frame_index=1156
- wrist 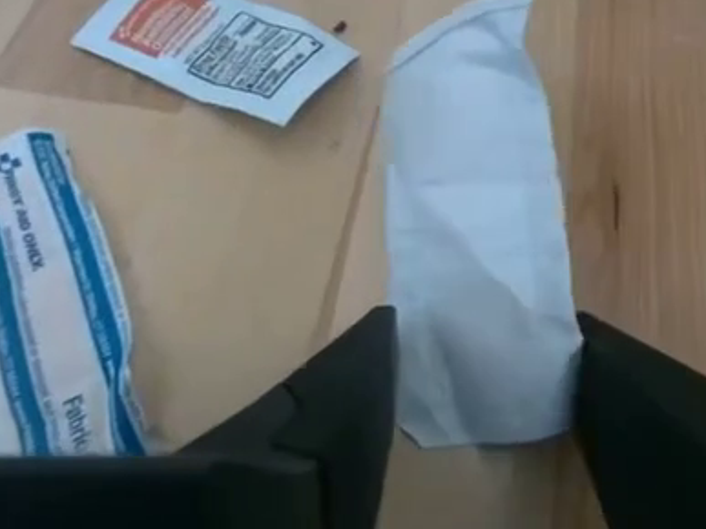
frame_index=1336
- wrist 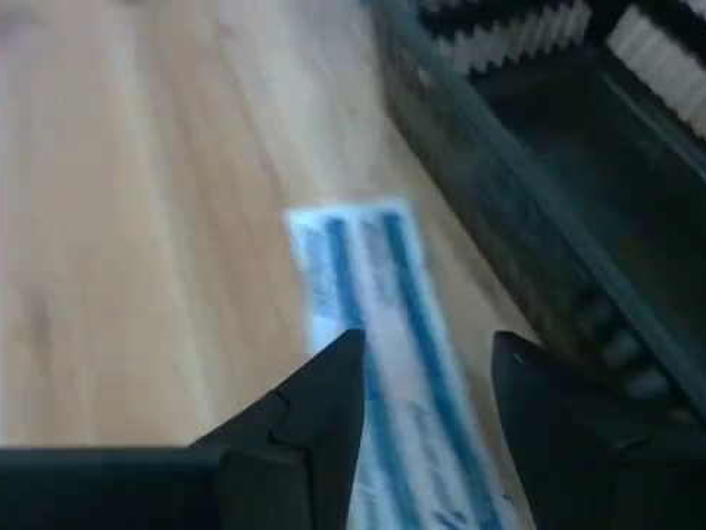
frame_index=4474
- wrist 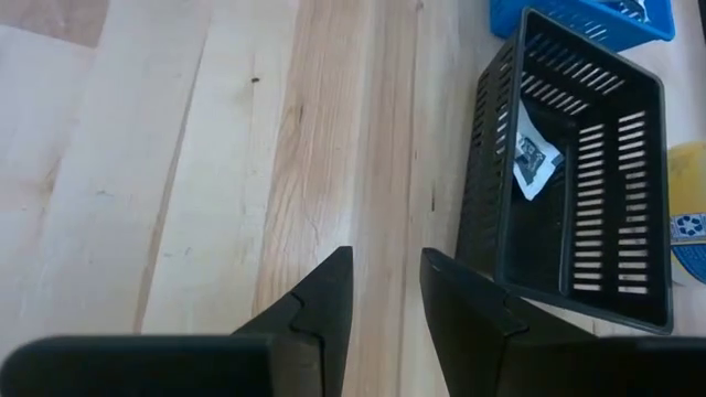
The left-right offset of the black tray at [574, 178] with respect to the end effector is 5.6 inches right.
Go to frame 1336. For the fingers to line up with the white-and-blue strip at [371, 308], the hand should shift 0.6 inches left.
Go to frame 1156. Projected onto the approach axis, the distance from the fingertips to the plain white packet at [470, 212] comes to 0.4 inches.
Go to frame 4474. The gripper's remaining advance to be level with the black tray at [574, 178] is 5.5 inches.
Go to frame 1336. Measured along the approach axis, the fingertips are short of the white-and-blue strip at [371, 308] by 0.6 inches.
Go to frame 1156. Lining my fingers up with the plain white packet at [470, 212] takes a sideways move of 0.1 inches left.
